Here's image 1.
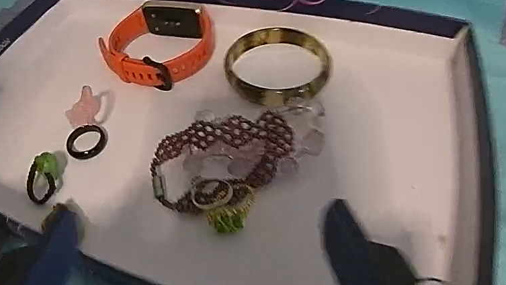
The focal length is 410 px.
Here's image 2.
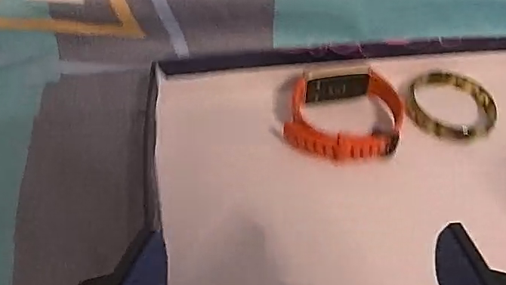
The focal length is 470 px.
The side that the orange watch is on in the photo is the right.
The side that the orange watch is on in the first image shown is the left.
